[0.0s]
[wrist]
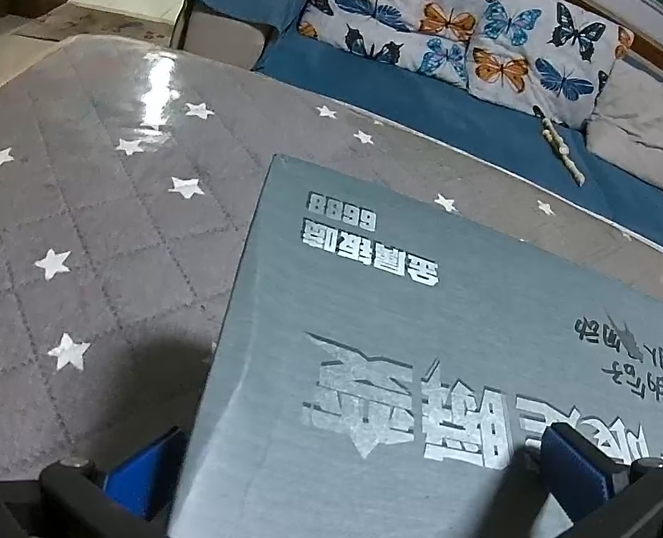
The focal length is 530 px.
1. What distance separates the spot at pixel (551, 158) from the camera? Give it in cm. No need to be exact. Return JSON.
{"answer_cm": 151}
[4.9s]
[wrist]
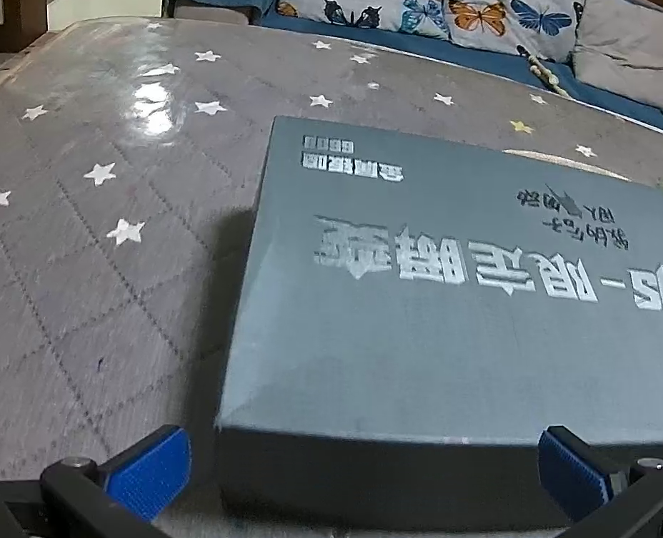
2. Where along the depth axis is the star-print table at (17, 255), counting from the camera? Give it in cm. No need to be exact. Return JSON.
{"answer_cm": 28}
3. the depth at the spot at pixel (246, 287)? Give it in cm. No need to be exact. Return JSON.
{"answer_cm": 19}
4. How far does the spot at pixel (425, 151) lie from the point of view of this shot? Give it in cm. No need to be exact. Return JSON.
{"answer_cm": 28}
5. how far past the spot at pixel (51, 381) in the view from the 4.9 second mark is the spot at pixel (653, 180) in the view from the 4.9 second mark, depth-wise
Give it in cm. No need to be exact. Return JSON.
{"answer_cm": 27}
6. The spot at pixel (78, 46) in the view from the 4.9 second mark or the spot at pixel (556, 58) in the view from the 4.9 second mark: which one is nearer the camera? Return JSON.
{"answer": "spot at pixel (78, 46) in the view from the 4.9 second mark"}
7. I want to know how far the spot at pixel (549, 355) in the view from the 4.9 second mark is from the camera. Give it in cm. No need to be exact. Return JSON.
{"answer_cm": 19}
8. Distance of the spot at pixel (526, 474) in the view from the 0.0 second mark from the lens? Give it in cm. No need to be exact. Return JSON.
{"answer_cm": 14}
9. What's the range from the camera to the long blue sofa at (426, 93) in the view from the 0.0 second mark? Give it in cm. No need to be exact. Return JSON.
{"answer_cm": 152}
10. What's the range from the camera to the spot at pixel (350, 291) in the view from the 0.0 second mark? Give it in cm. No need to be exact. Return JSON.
{"answer_cm": 16}
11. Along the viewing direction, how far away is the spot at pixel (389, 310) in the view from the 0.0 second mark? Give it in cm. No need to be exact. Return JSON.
{"answer_cm": 16}
